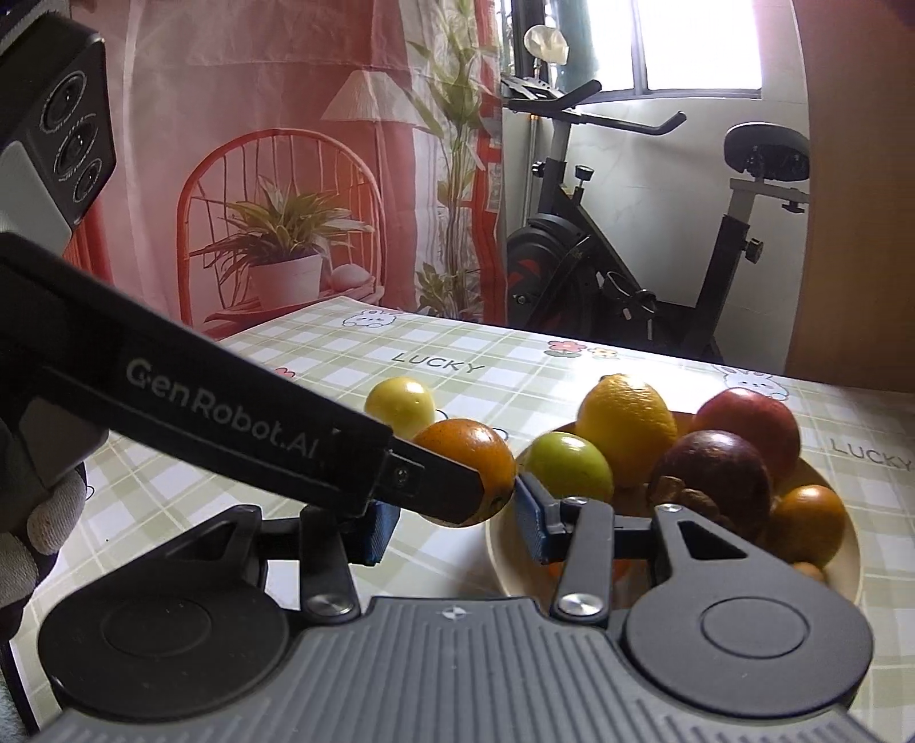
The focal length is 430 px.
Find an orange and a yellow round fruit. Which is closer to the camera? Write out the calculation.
Orange: pixel (468, 442), depth ≈ 13.2 cm
Yellow round fruit: pixel (624, 416), depth ≈ 20.3 cm
Depths: 13.2 < 20.3
Closer: orange
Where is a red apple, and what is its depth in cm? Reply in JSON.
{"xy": [748, 414], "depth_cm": 17.9}
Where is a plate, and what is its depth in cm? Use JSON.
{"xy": [519, 576], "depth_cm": 16.6}
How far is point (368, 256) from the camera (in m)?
0.81
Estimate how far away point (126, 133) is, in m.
0.44
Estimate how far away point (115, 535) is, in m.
0.19
